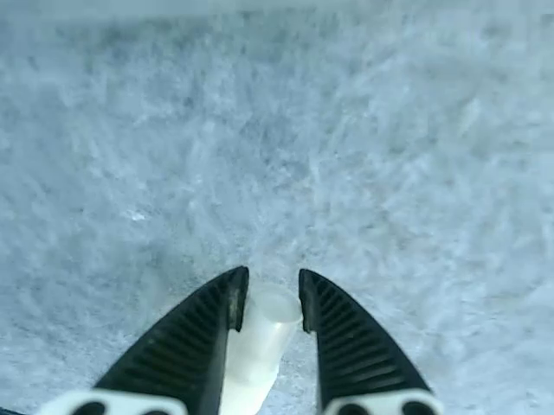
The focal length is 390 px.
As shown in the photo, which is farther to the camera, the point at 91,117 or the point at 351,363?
the point at 91,117

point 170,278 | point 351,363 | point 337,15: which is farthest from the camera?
point 170,278

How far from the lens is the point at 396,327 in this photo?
176 millimetres

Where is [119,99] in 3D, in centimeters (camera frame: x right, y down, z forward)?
(-5.9, -3.8, 13.7)

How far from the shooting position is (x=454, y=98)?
12.1 cm

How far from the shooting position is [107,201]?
0.161m

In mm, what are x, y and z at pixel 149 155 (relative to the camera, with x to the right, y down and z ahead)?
(-52, -20, 146)

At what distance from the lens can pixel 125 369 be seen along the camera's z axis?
83mm

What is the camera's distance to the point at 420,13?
0.110m

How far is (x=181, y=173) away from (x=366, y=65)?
7.7 centimetres

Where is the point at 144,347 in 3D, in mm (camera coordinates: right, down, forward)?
(-32, 32, 89)

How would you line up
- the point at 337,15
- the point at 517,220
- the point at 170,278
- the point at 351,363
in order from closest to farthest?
1. the point at 351,363
2. the point at 337,15
3. the point at 517,220
4. the point at 170,278

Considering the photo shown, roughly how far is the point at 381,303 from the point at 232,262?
0.219 ft

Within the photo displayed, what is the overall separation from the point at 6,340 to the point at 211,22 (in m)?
0.217

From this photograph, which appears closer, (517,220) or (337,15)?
(337,15)

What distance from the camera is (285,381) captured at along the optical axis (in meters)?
0.204

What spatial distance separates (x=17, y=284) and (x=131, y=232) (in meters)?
0.078

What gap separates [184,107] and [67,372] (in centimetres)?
18.8

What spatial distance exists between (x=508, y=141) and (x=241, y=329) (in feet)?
0.340

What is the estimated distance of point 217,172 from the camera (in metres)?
0.146

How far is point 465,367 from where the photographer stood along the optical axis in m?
0.183

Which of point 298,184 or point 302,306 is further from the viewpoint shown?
point 298,184

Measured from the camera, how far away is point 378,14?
111 millimetres
